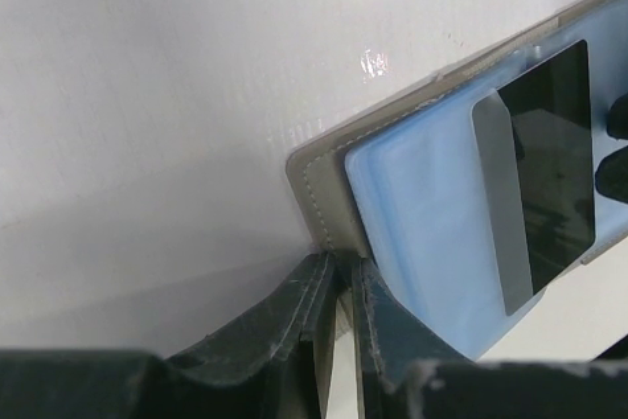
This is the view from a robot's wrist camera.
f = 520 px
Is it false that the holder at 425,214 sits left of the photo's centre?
yes
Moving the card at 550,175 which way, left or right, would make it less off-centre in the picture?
left
